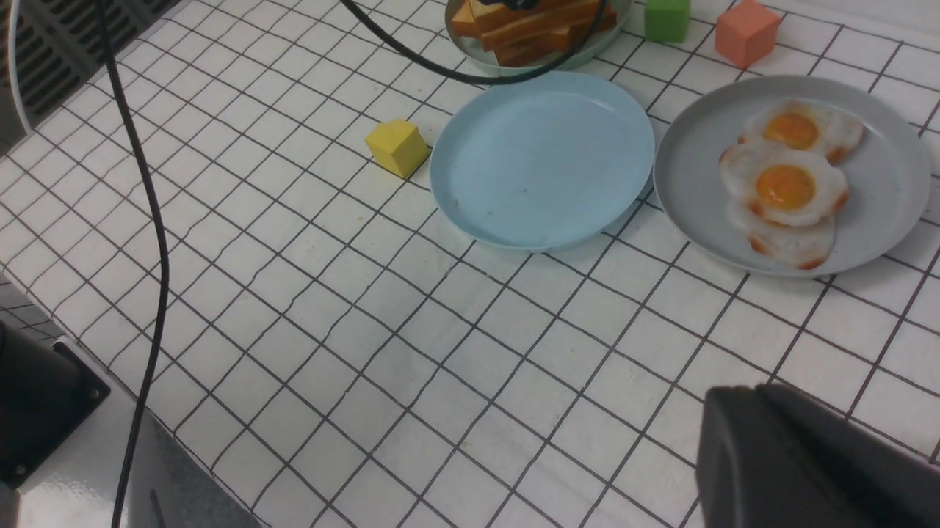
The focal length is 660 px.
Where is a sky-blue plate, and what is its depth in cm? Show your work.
Pixel: (543, 152)
Endpoints: (433, 192), (652, 134)
Apparent size = sqrt((652 - 433)^2 + (192 - 134)^2) = 227 px
Actual size: about 18.5 cm
Depth = focal length * actual size / apparent size = 660 * 18.5 / 227 = 53.8 cm
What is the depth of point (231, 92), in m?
0.710
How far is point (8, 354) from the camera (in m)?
0.470
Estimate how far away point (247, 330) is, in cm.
54.3
